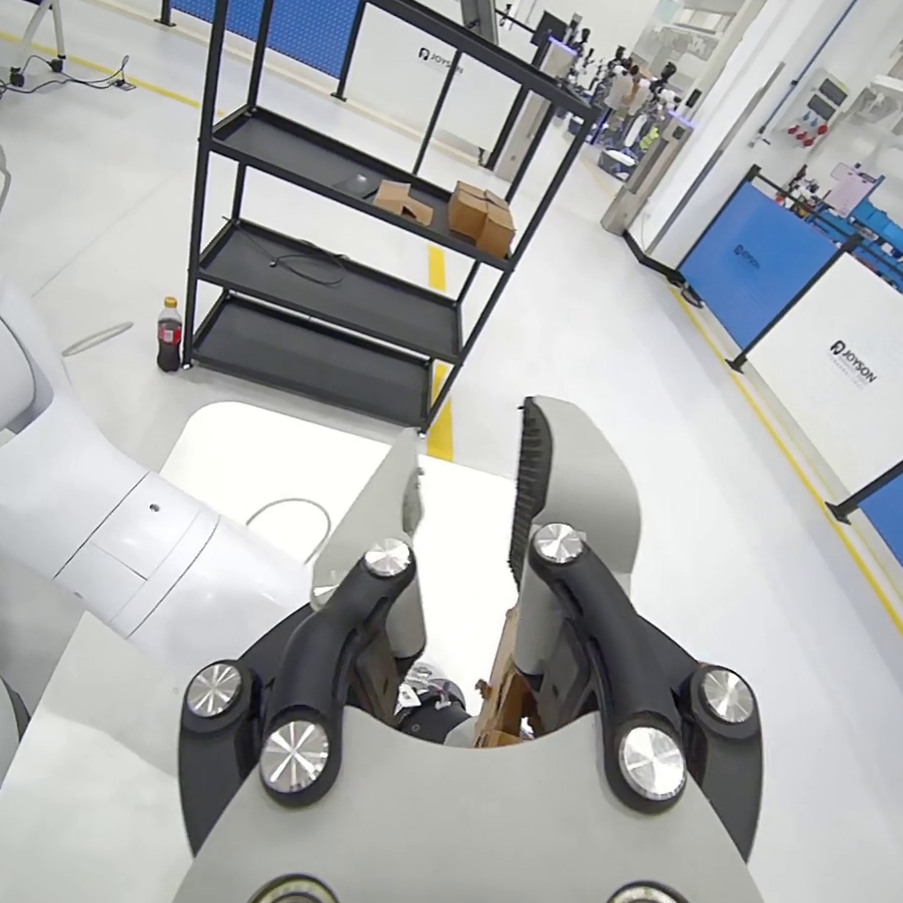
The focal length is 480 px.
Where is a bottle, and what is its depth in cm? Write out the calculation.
Pixel: (169, 334)
Edges: (169, 296), (169, 371)
Size in pixels = 371 - 296 = 75 px
True size ~ 19.3 cm
Distance = focal length * true size / size in pixels = 480 * 19.3 / 75 = 123.5 cm
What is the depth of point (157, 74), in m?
2.375
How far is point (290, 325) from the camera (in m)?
1.490
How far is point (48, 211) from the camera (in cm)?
146.1
